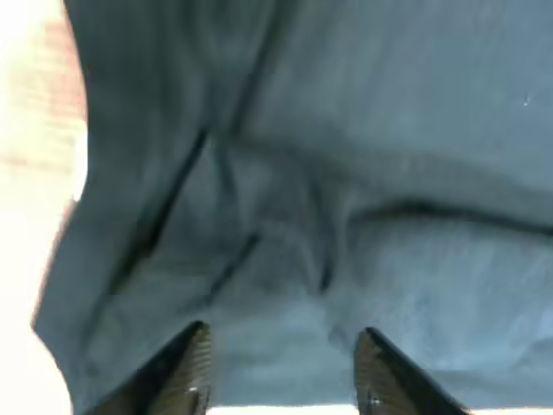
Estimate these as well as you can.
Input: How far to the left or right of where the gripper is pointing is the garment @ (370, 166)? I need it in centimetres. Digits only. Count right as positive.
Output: 3.4
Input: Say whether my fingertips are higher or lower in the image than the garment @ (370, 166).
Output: lower
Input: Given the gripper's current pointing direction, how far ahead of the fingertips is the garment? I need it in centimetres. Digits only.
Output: 7.0
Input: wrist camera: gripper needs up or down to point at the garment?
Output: up
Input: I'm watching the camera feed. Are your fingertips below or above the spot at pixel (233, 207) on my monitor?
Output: below
